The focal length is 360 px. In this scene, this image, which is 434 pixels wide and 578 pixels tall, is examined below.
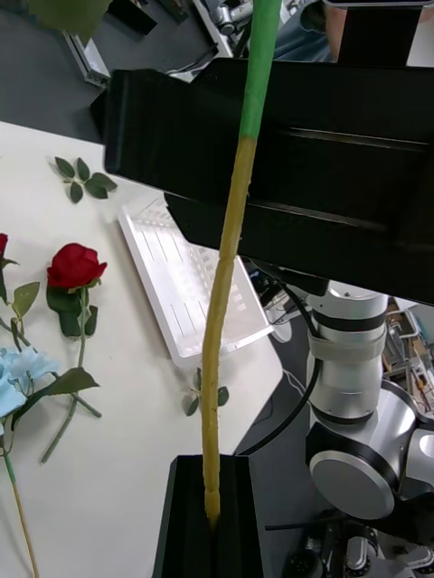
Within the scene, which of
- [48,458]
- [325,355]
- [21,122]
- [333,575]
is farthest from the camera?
[333,575]

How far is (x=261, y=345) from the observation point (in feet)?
3.397

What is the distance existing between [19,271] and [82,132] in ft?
6.043

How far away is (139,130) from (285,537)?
2.391m

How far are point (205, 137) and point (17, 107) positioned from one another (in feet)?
6.727

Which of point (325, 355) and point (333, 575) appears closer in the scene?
point (325, 355)

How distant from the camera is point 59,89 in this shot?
6.655ft

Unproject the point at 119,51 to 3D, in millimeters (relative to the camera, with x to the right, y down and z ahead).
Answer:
(-795, -1997, 2933)

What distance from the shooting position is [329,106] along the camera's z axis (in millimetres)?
104

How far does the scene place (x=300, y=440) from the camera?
8.633 ft

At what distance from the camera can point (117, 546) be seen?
45.2 cm

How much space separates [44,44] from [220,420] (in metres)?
2.438

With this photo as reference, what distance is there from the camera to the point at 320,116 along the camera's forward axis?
104 mm

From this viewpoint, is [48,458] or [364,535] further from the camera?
[364,535]

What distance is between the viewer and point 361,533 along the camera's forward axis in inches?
81.06

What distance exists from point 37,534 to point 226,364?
513 mm

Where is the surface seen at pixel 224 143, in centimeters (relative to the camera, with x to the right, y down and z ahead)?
(0.3, -4.2, 10.1)

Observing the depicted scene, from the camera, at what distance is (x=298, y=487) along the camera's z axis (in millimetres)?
2327

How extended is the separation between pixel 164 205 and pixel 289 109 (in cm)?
70.8

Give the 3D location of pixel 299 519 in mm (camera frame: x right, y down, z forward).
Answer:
(525, 1434, 2177)

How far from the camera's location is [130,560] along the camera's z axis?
0.457m

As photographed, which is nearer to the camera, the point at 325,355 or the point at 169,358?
the point at 325,355

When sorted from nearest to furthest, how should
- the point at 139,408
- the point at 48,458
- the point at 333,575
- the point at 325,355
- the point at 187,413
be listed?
the point at 325,355, the point at 48,458, the point at 139,408, the point at 187,413, the point at 333,575
